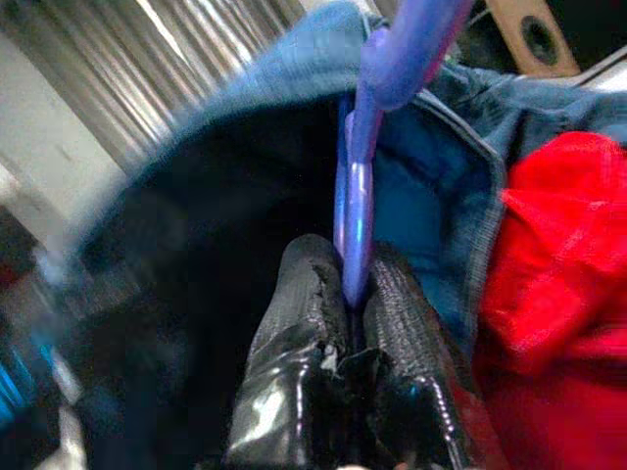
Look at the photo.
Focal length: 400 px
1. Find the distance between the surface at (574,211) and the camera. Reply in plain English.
Approximately 158 millimetres.
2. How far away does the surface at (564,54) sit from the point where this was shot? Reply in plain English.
About 726 millimetres.
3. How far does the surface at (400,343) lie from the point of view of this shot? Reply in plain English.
It's 60 millimetres away.
